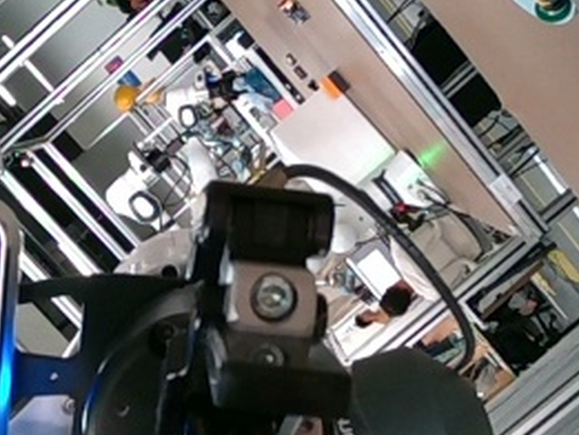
distance camera to the spot at pixel column 112, row 349	26 centimetres
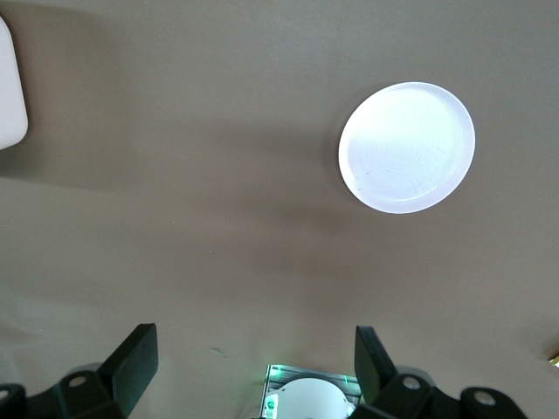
distance camera to the spot at pixel column 359, row 356	14 centimetres
